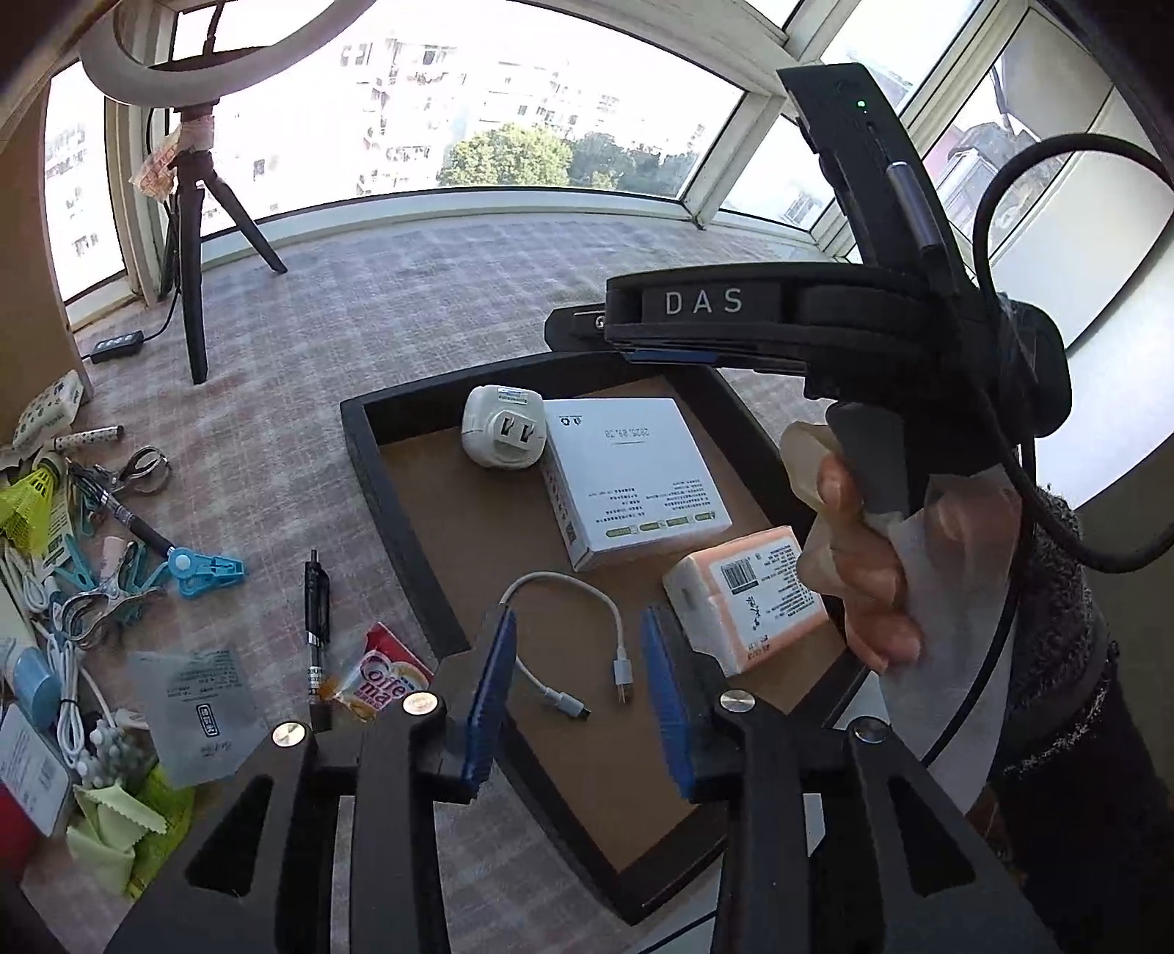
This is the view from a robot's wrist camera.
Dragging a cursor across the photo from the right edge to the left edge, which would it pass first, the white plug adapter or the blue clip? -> the white plug adapter
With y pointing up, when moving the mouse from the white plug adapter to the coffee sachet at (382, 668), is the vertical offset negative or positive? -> negative
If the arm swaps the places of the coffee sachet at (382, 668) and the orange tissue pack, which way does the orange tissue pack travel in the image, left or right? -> left
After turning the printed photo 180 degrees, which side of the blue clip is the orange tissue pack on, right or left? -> left
